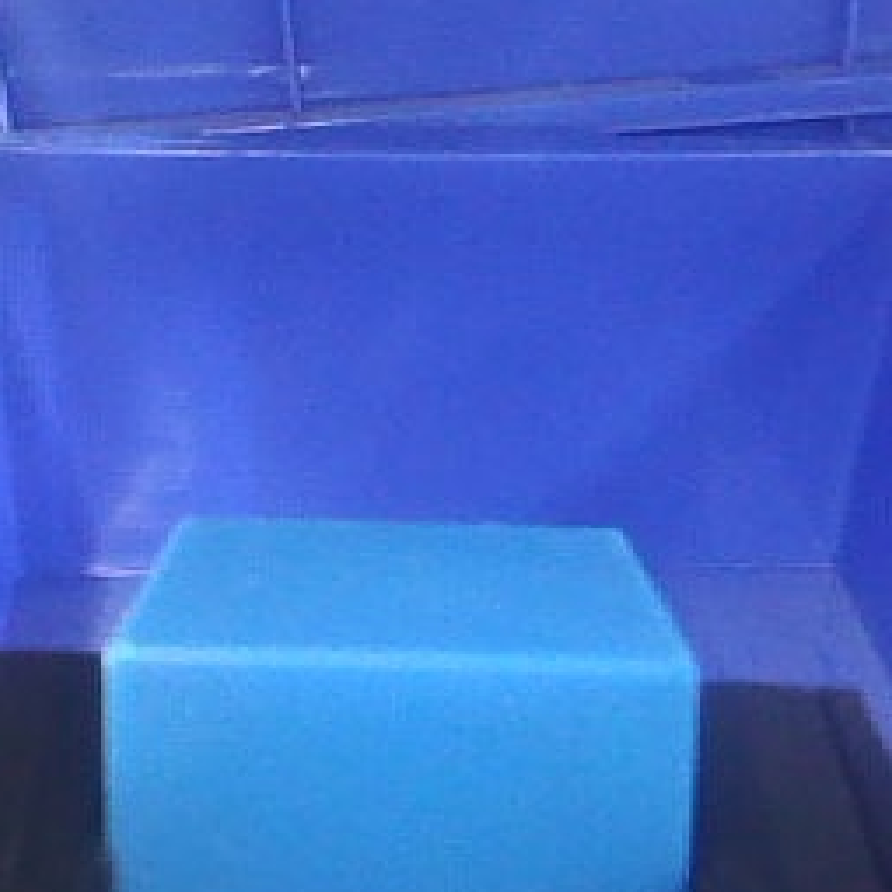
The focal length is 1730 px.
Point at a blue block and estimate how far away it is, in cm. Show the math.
Location: (397, 865)
Edges: (114, 853), (687, 872)
Apparent size = √((687 - 114)² + (872 - 853)²) = 573 px
True size ≈ 3.3 cm
Distance = focal length × true size / apparent size = 1730 × 3.3 / 573 = 10.0 cm
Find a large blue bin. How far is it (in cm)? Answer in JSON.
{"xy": [425, 358], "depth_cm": 59.3}
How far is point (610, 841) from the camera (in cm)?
10.1
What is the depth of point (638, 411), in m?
0.605
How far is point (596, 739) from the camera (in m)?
0.100
